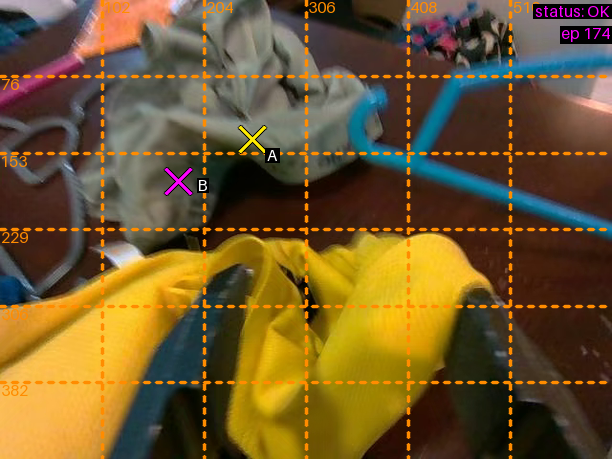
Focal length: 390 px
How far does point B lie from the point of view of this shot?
approx. 21.0 cm
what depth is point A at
approx. 20.6 cm
